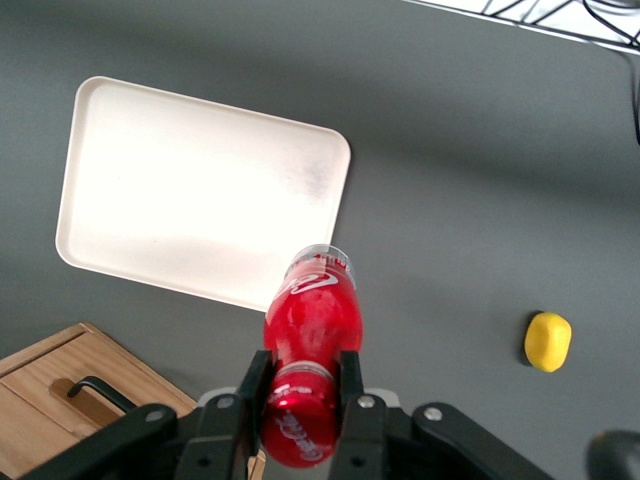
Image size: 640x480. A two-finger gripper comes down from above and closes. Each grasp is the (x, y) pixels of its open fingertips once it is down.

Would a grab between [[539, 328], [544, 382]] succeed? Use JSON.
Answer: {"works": false, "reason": "finger_hits_object"}

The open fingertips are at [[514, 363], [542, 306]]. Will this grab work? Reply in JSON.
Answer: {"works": false, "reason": "slips"}

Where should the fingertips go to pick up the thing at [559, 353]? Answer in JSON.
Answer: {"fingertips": [[532, 367], [553, 309]]}

